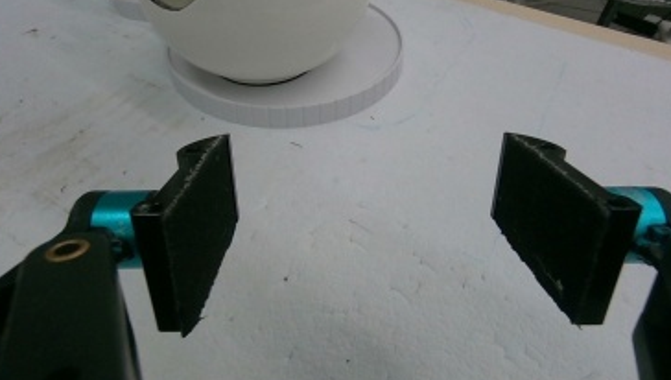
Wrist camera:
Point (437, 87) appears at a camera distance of 27 cm.
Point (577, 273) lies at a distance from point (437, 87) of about 21 cm.
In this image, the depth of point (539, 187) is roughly 9 cm.
